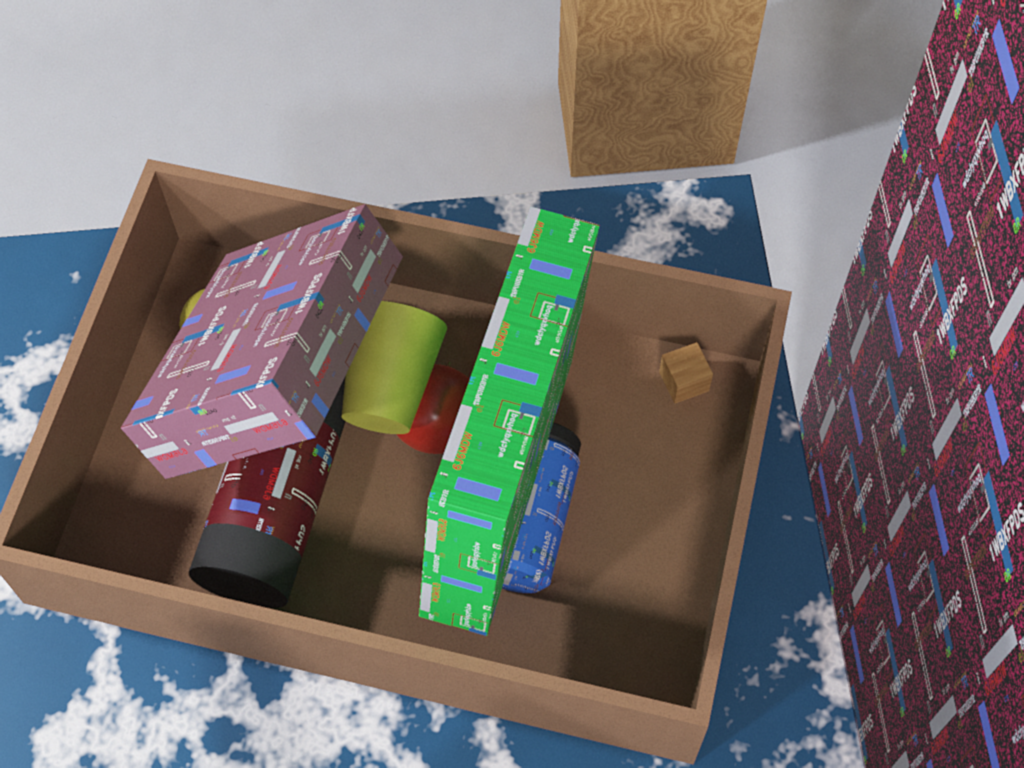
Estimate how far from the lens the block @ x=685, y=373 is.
From where the picture was taken, the block @ x=685, y=373 is about 4.9 feet away.

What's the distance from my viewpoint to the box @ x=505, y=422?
The z-distance from the camera to the box @ x=505, y=422 is 4.0 feet.

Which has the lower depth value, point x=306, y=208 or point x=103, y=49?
Of point x=103, y=49 and point x=306, y=208, the one nearer the lens is point x=306, y=208.

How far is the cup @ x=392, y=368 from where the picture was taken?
The camera is separated from the cup @ x=392, y=368 by 4.5 feet.

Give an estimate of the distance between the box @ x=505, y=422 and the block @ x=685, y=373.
The 3D distance between the box @ x=505, y=422 and the block @ x=685, y=373 comes to 1.1 feet.

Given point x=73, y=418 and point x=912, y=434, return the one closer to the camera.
Between point x=73, y=418 and point x=912, y=434, the one more in the foreground is point x=73, y=418.

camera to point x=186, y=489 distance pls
The depth of point x=186, y=489 is 4.9 feet.

